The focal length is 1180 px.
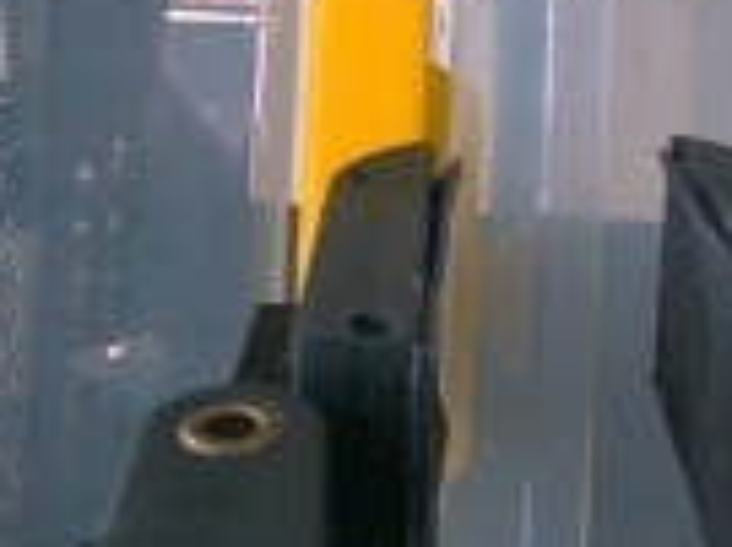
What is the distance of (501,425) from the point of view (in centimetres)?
9.0

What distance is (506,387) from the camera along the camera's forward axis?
89 mm

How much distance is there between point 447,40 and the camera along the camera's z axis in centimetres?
11.2

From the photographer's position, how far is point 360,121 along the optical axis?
4.42 inches

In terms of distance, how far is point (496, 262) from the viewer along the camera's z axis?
9.2 centimetres

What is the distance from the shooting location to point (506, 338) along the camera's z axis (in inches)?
3.61

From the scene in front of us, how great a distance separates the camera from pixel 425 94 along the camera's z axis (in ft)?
0.37

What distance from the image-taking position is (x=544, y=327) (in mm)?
88

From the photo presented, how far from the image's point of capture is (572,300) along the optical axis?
0.287 feet
